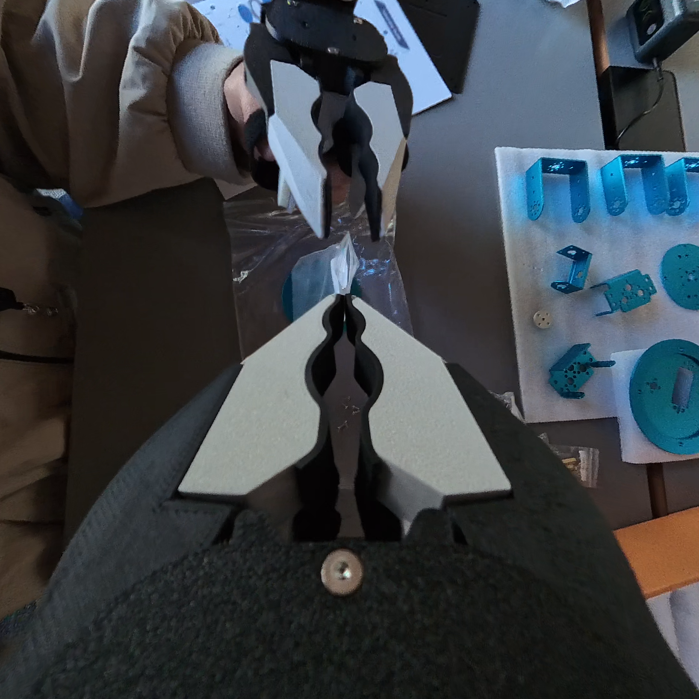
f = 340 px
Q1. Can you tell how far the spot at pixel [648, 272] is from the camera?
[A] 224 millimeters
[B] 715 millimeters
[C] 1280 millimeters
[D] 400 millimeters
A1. [D] 400 millimeters

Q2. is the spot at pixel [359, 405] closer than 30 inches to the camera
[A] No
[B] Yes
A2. [B] Yes

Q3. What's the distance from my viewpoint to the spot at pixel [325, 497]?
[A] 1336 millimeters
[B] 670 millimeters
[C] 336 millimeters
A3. [C] 336 millimeters

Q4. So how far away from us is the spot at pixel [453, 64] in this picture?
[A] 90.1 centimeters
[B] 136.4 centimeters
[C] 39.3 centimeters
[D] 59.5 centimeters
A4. [C] 39.3 centimeters

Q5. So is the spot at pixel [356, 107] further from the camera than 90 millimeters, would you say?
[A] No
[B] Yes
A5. [B] Yes

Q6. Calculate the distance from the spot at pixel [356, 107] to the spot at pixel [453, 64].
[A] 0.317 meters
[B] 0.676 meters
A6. [A] 0.317 meters

